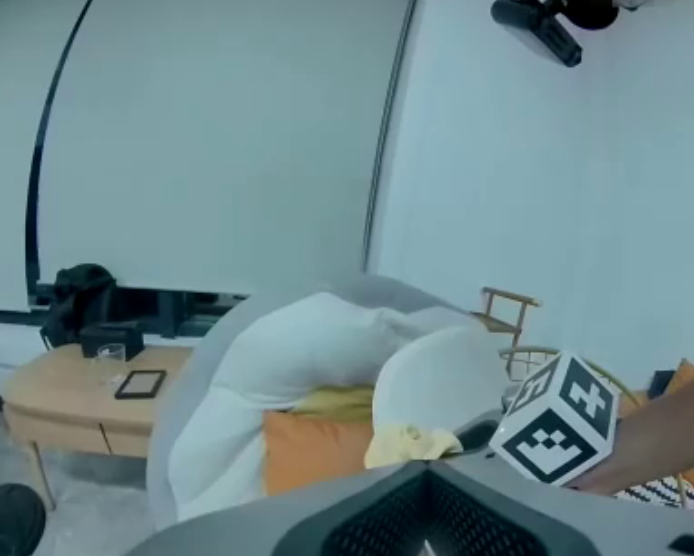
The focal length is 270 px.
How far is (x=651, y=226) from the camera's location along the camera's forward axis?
77.8 centimetres

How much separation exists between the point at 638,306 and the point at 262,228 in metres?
1.77

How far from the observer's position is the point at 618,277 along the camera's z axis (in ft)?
3.04

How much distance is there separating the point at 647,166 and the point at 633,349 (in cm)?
92.4

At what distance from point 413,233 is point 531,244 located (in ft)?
2.12

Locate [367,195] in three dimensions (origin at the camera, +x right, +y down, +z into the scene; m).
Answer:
(0.087, -0.382, 1.269)

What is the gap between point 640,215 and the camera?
0.83 metres

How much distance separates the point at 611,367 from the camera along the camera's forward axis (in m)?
0.89

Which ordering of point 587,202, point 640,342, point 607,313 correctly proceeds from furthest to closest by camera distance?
1. point 587,202
2. point 607,313
3. point 640,342

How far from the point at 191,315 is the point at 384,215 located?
1.16 metres

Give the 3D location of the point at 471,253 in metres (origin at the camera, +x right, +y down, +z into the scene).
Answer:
(0.556, -0.125, 1.164)

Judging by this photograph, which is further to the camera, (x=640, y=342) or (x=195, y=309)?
(x=195, y=309)

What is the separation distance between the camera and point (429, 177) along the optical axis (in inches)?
43.43

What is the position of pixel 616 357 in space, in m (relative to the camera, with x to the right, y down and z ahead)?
(1.279, 0.347, 0.871)

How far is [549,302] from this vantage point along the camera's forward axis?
1.24m

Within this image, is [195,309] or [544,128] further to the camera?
[195,309]

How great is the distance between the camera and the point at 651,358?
2.284ft

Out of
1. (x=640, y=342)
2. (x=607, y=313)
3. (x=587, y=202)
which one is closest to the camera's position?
(x=640, y=342)

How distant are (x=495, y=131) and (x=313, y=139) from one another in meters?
0.82

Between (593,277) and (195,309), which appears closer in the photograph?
(593,277)

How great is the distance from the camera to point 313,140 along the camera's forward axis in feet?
4.01

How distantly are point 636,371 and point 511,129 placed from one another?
1.32 metres

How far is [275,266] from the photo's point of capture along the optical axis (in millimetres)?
1277
